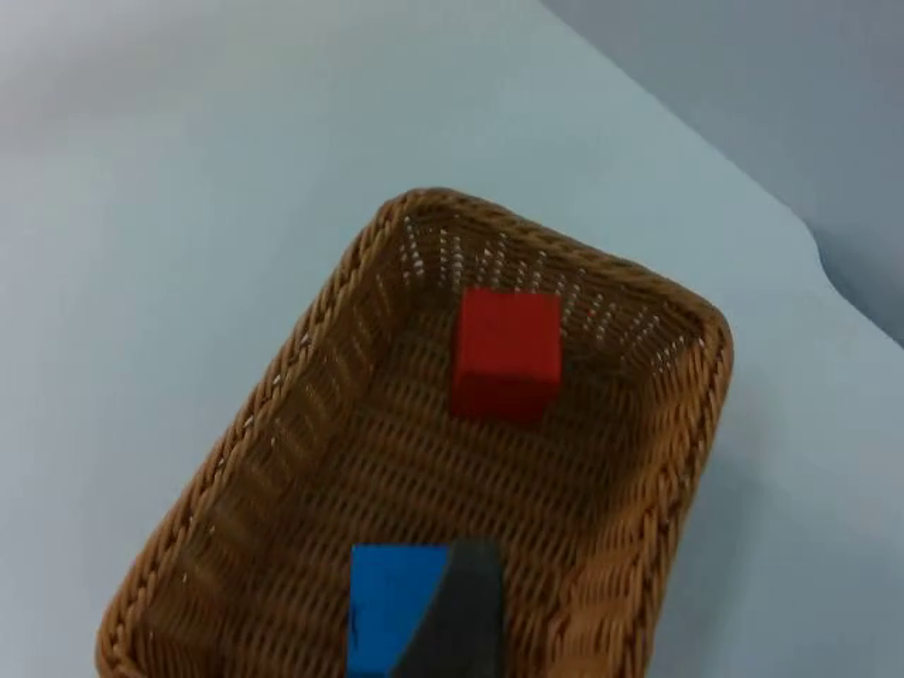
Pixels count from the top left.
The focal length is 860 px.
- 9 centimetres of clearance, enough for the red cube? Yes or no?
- Yes
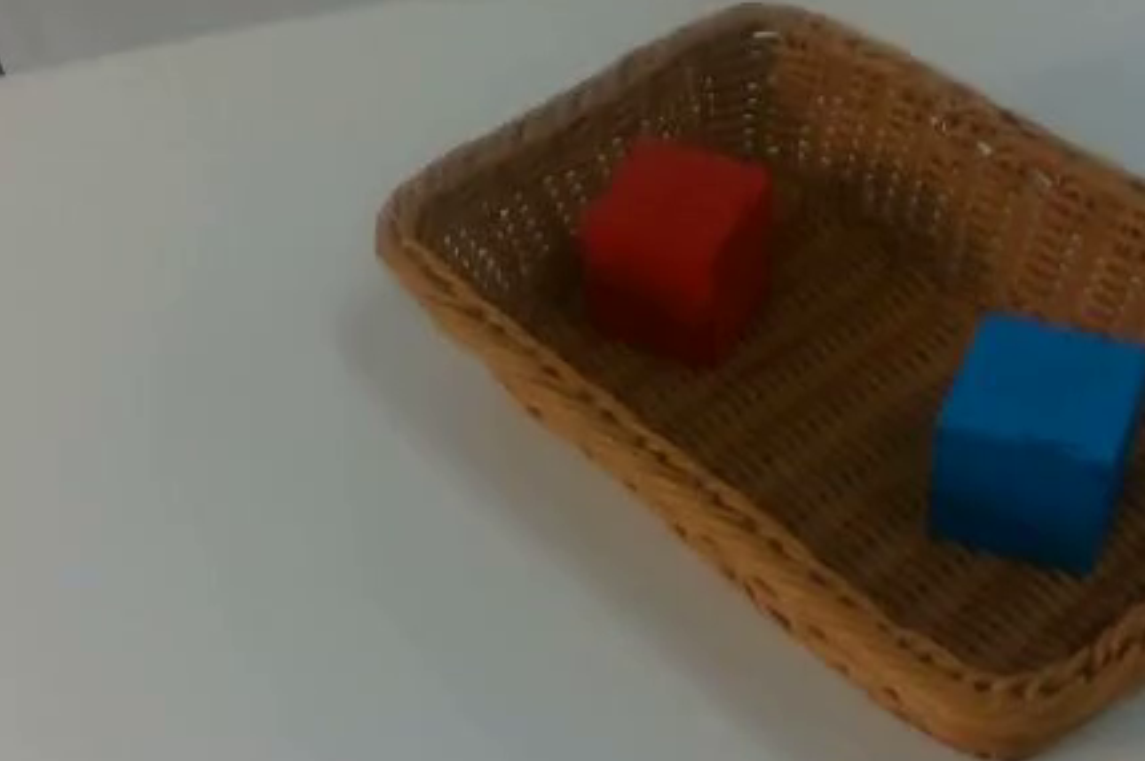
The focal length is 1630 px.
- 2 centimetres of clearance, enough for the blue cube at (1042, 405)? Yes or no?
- No
